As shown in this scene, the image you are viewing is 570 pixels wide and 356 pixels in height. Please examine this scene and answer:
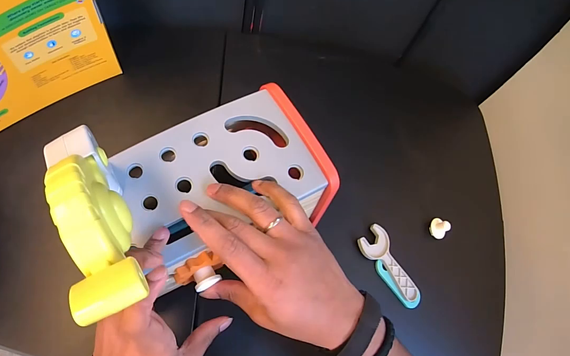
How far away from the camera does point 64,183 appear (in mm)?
140

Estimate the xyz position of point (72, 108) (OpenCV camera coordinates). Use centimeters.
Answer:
(-34.4, -13.4, 45.9)

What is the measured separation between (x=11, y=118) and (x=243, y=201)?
1.521 feet

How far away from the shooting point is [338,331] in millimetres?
247

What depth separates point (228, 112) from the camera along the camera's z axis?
32.6cm

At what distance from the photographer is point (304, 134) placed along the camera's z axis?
0.329 m

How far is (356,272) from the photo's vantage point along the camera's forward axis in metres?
0.462

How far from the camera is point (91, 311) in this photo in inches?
4.64

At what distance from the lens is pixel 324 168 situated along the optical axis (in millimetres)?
320

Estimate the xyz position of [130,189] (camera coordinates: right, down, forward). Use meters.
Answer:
(-0.141, 0.008, 0.277)

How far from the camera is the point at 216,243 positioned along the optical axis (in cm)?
22.8

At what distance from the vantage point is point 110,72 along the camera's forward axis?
0.470 metres

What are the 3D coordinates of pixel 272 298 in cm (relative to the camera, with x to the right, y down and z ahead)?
(-0.7, 8.8, 23.1)
